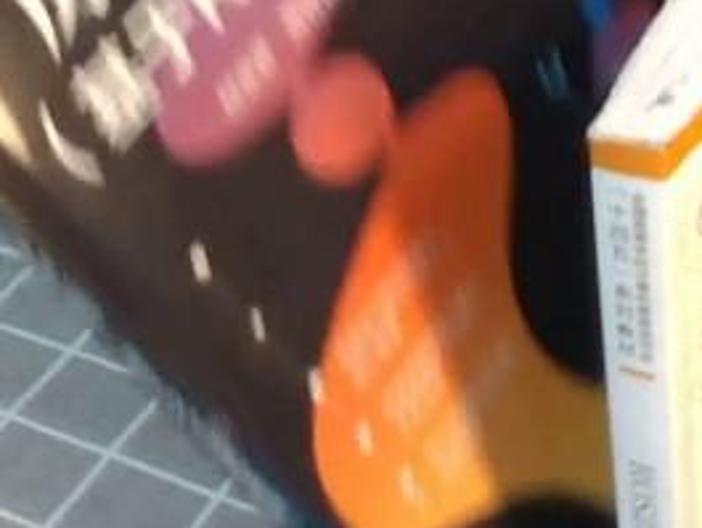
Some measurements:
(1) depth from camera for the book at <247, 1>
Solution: 28.0 centimetres.
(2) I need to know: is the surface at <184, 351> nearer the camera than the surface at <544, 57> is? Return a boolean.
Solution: True
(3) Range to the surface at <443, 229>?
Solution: Approximately 31.8 centimetres.
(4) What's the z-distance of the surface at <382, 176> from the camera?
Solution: The camera is 30.5 centimetres from the surface at <382, 176>.
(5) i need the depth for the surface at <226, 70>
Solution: That's 27.8 centimetres.
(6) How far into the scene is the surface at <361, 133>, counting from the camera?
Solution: 30.0 centimetres.
